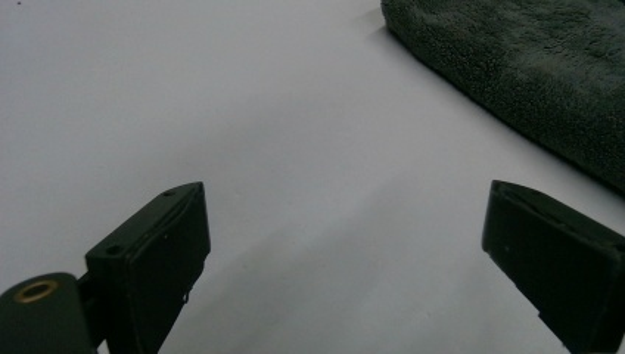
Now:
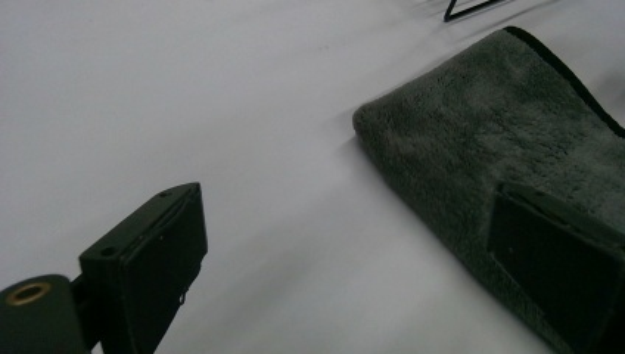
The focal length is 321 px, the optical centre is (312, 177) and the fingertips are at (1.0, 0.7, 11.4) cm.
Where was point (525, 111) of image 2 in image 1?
out of view
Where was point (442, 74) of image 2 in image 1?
out of view
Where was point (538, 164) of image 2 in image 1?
[556, 30]
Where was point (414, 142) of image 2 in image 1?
[439, 17]
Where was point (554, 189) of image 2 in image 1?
[572, 47]
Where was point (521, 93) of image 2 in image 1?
out of view
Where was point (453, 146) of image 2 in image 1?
[475, 16]
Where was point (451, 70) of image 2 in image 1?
out of view
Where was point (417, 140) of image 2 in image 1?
[442, 15]
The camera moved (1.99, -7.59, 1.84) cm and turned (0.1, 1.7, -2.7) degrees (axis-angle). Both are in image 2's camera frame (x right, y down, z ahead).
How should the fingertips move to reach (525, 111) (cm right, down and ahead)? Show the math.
Same point in image 1: out of view, so can't triangulate
Depth: about 19.7 cm
Right of the camera = (x - centre x) * depth / focal length = (525 - 312) * 19.7 / 321 = 13.1 cm
Down from the camera = (y - centre y) * depth / focal length = (111 - 177) * 19.7 / 321 = -4.1 cm
Offset = (right, down, depth) - fingertips = (13.1, -4.1, 19.7) - (1.0, 0.7, 11.4) = (12.1, -4.8, 8.3) cm
Is that point where the fingertips would close? no
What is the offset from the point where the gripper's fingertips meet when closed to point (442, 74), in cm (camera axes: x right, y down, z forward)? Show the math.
Same point in image 1: out of view, so can't triangulate
Depth: about 20.3 cm
Right of the camera = (x - centre x) * depth / focal length = (442 - 312) * 20.3 / 321 = 8.2 cm
Down from the camera = (y - centre y) * depth / focal length = (74 - 177) * 20.3 / 321 = -6.5 cm
Offset = (right, down, depth) - fingertips = (8.2, -6.5, 20.3) - (1.0, 0.7, 11.4) = (7.2, -7.2, 8.9) cm
Is that point where the fingertips would close? no
